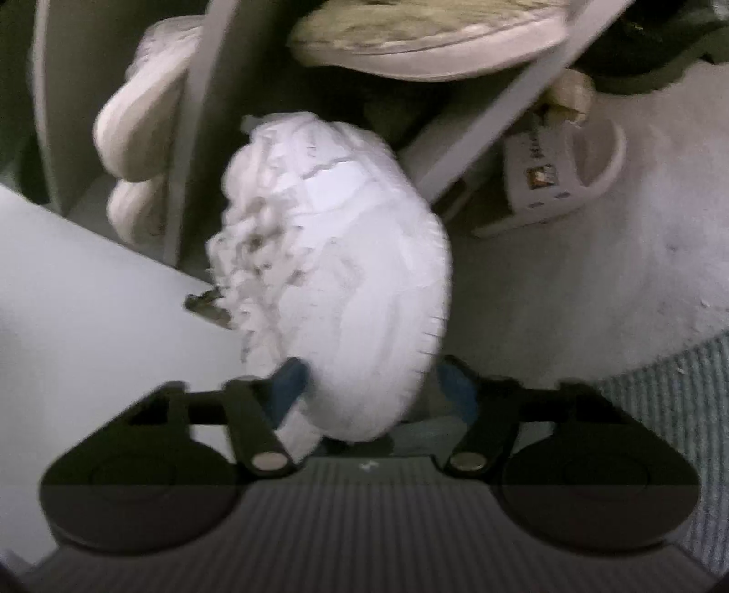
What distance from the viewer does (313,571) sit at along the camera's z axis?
0.117ft

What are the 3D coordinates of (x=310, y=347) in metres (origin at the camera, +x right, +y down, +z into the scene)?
(-0.027, 0.020, 0.154)

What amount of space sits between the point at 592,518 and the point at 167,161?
0.29 metres

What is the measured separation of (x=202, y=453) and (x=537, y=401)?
83 mm

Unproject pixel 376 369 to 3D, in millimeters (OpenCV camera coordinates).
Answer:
(2, 28, 143)

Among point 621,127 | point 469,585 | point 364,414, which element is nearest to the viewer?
point 469,585

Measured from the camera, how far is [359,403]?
147mm

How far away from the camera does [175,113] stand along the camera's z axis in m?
0.18

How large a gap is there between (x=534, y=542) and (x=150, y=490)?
65 millimetres

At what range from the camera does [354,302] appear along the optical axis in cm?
14.1

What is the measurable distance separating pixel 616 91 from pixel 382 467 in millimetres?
393

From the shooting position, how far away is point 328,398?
0.501 ft

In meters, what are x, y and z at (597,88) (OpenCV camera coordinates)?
(0.241, -0.227, 0.246)

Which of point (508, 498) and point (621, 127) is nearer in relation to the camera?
point (508, 498)

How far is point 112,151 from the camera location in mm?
159

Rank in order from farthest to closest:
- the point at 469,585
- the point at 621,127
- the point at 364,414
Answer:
1. the point at 621,127
2. the point at 364,414
3. the point at 469,585

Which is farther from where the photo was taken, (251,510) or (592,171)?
(592,171)

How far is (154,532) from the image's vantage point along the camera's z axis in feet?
0.12

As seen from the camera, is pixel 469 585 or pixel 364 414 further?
pixel 364 414

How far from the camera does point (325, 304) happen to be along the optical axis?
146 mm

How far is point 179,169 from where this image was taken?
21.3 centimetres

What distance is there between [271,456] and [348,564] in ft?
0.10

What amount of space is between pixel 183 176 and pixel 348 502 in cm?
25.3
